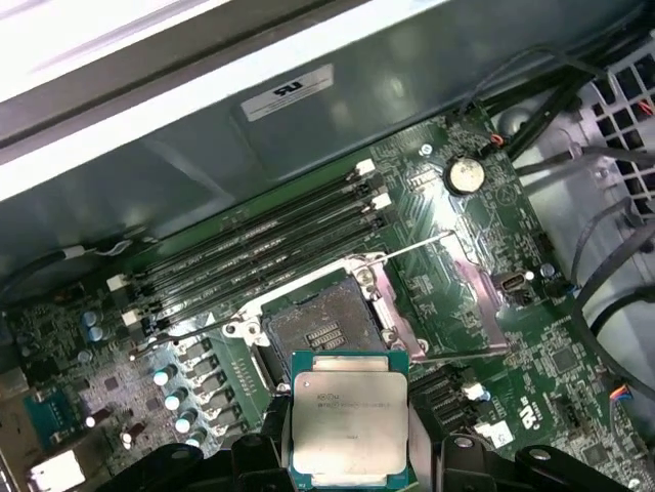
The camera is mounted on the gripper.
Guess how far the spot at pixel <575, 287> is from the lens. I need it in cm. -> approx. 21.5 cm
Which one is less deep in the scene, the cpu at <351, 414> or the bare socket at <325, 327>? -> the cpu
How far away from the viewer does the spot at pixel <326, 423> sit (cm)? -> approx. 15.1 cm
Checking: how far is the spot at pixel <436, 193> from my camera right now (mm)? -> approx. 238 mm
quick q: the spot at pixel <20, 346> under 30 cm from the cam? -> yes
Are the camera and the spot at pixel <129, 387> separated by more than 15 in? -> no
